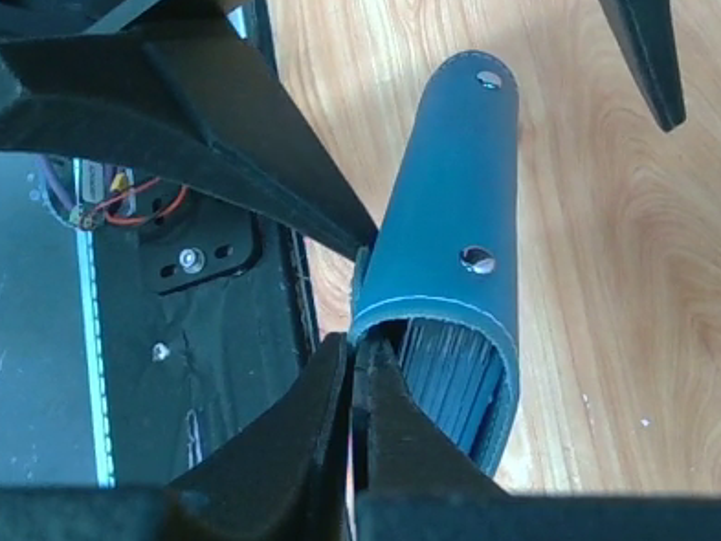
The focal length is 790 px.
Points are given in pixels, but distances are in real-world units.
pixel (166, 26) distance from pixel (538, 474)	24 cm.
estimated depth of pixel (265, 22)	45 cm.
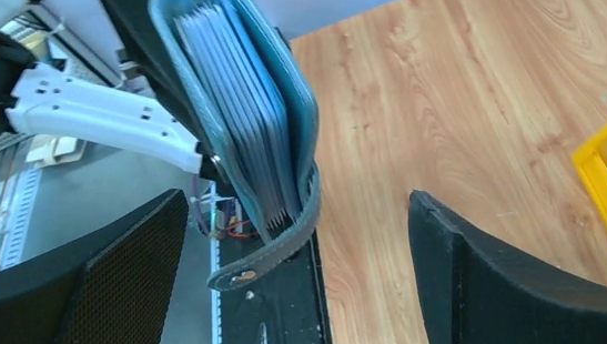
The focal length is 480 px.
pixel (299, 92) distance from pixel (224, 63)	3 cm.
estimated depth of pixel (362, 266)	54 cm.
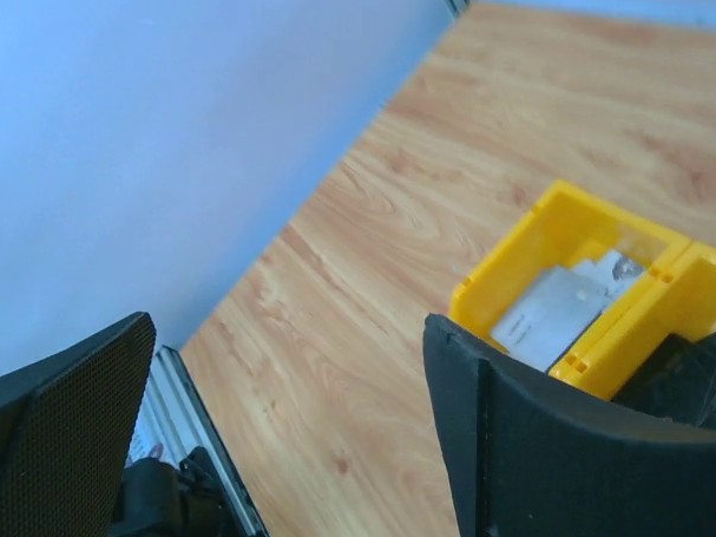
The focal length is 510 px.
pixel (178, 369) distance from pixel (320, 216)	32 cm.
estimated depth of pixel (345, 112)	79 cm.
